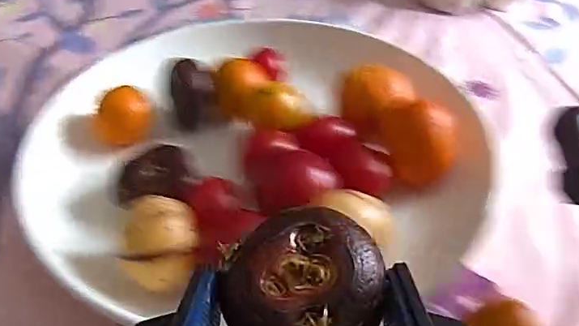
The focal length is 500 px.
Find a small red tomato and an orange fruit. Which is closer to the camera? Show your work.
Small red tomato: pixel (290, 179), depth ≈ 21.9 cm
Orange fruit: pixel (124, 117), depth ≈ 27.0 cm
Comparison: 21.9 < 27.0
Answer: small red tomato
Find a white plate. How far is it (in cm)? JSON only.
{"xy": [70, 220], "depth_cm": 22.6}
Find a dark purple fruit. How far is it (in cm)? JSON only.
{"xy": [299, 293], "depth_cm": 11.0}
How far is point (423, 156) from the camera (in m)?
0.243
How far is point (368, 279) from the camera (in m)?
0.113
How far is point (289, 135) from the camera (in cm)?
26.3
